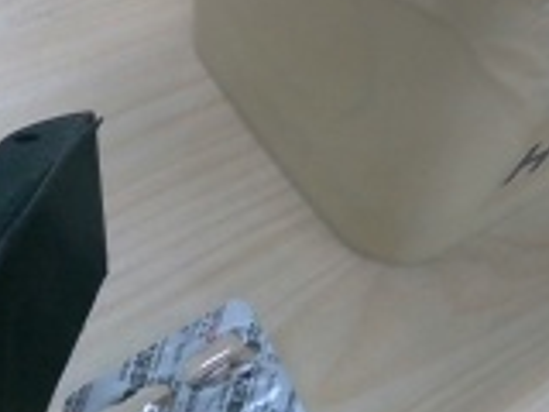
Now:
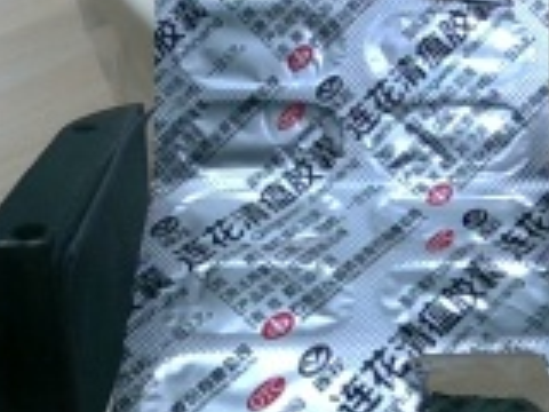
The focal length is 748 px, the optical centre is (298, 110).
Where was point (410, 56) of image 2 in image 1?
out of view
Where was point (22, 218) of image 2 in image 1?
on the gripper
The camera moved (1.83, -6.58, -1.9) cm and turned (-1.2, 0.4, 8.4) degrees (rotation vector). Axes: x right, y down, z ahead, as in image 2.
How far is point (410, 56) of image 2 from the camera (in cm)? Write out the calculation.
Same point in image 1: out of view, so can't triangulate
Estimated depth ~ 10.5 cm
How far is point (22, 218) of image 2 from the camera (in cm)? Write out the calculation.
Same point in image 1: it moves with the camera, so can't triangulate
Estimated depth ~ 7.0 cm
